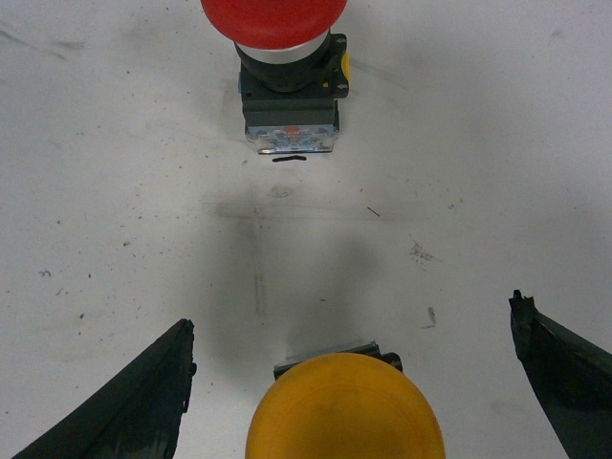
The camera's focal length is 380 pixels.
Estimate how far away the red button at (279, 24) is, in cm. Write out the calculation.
Physical size ≈ 2.9 cm
Edge pixels: (213, 24), (331, 24)
Apparent size = 331 - 213 = 118 px
Depth = focal length * physical size / apparent size = 380 * 2.9 / 118 = 9.3 cm
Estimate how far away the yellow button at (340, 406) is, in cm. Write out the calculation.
Physical size ≈ 3.3 cm
Edge pixels: (259, 406), (428, 406)
Apparent size = 428 - 259 = 169 px
Depth = focal length * physical size / apparent size = 380 * 3.3 / 169 = 7.4 cm
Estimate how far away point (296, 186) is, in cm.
16.0
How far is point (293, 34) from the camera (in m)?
0.094
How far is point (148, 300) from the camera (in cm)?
15.1
